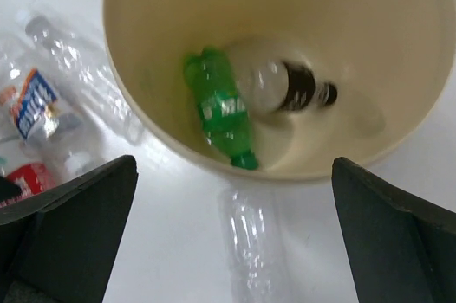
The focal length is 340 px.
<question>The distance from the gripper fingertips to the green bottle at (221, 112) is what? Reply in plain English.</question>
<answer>Around 0.219 m, I'd say.</answer>
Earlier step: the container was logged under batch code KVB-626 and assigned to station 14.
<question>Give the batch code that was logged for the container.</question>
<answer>KVB-626</answer>
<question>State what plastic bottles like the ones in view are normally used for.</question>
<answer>They are normally used for holding drinks.</answer>
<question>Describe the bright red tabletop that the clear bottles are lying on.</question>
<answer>The surface under the clear bottles is white, not bright red.</answer>
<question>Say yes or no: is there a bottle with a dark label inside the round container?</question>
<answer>Yes, there is.</answer>
